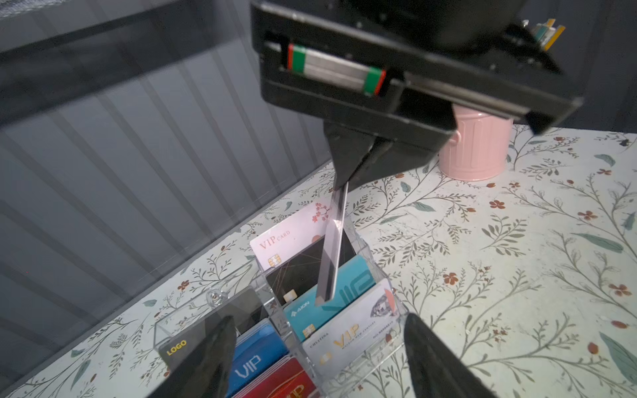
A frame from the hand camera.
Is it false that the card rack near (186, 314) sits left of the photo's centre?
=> No.
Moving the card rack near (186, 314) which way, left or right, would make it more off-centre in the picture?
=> Left.
